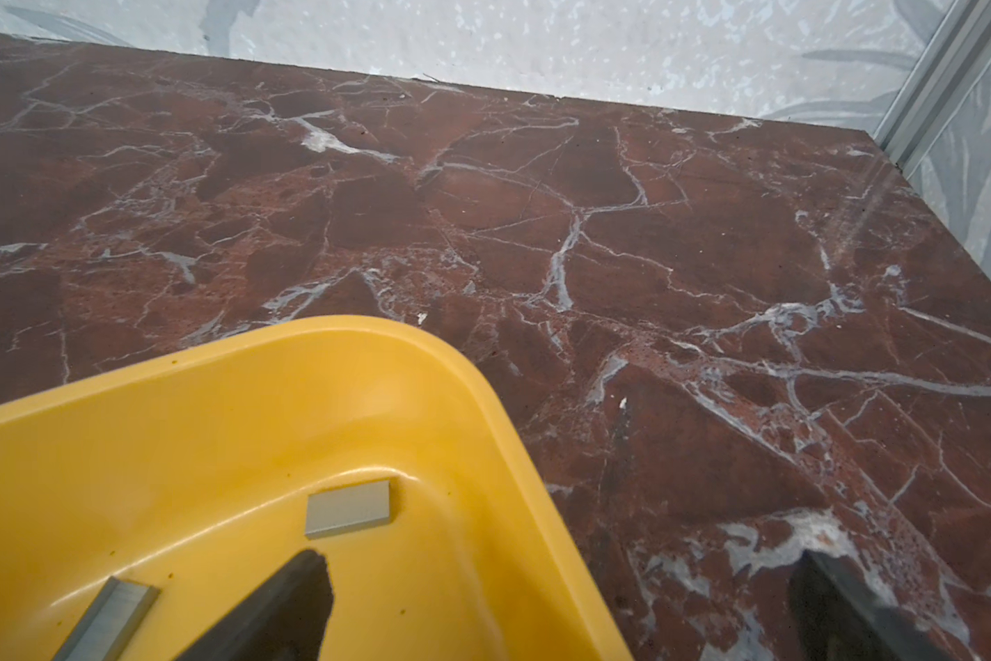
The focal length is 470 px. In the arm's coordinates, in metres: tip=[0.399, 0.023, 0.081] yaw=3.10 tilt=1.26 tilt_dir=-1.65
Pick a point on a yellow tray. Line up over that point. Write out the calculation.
Yellow tray: at (193, 431)
Going straight down, the gripper lands at: (543, 599)
Error right in the image: about -0.099 m
Error up in the image: about 0.040 m
Image right, in the arm's axes = (cos(yaw), sin(yaw)) = (cos(3.10), sin(3.10)) = (-0.999, 0.042)
Image up, in the arm's axes = (-sin(yaw), cos(yaw)) = (-0.042, -0.999)
Move = error right * image right + error up * image up = -0.099 * (-0.999, 0.042) + 0.040 * (-0.042, -0.999) = (0.097, -0.044) m
New position = tip + move = (0.399, 0.023) + (0.097, -0.044) = (0.496, -0.021) m
Distance to move = sqrt(0.097^2 + (-0.044)^2) = 0.107 m
Lined up before moving (within 0.02 m)? 0.107 >= 0.02, so no
